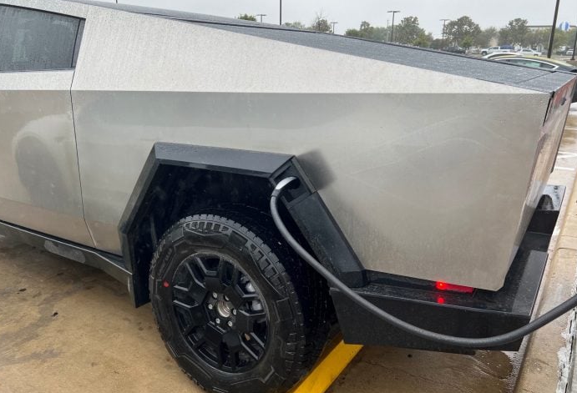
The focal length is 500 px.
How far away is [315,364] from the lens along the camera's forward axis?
2.31 meters

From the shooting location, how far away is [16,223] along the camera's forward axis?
317 centimetres

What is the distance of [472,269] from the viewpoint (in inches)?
66.5

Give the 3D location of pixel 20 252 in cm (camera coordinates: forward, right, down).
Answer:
(401, -213, 44)

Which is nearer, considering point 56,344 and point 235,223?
point 235,223

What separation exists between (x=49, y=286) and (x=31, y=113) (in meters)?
1.34

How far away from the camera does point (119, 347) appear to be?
280 cm

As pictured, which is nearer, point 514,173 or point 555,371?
point 514,173

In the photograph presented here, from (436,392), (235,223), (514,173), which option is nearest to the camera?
(514,173)

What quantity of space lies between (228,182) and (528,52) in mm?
68388

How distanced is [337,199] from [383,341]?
1.90 ft

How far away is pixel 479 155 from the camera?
5.13ft

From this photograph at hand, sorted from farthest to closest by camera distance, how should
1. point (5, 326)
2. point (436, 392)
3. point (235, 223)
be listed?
point (5, 326) > point (436, 392) > point (235, 223)

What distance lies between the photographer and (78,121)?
248 cm

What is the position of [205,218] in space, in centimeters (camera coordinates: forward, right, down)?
(210, -35, 9)

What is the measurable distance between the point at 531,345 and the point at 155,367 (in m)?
2.06

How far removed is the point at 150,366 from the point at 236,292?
35.8 inches

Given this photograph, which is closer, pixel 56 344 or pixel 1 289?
pixel 56 344

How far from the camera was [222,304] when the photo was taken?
220 cm

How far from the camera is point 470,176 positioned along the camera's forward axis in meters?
1.59

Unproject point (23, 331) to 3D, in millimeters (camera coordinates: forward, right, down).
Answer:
(2924, -1532, 784)

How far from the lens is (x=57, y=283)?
3.51 meters

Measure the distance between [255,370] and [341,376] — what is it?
1.99 feet
